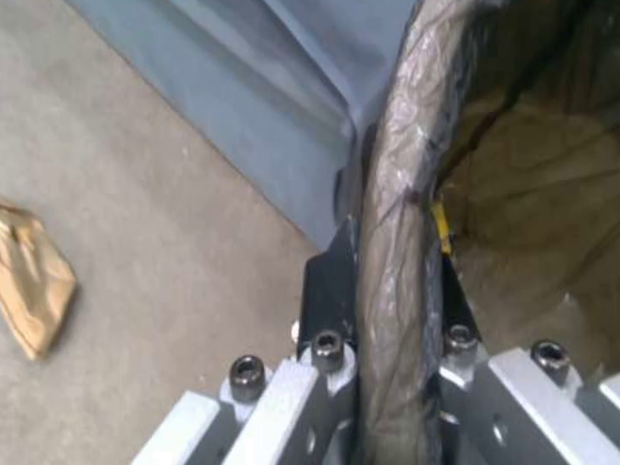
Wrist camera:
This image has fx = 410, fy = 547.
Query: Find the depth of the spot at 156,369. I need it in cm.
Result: 48.6cm
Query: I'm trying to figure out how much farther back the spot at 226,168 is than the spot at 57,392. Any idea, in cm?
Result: 19.2cm
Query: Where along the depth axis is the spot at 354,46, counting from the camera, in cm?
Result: 35.5cm
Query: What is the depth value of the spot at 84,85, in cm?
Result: 71.0cm
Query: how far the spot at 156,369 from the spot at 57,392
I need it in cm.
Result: 10.0cm
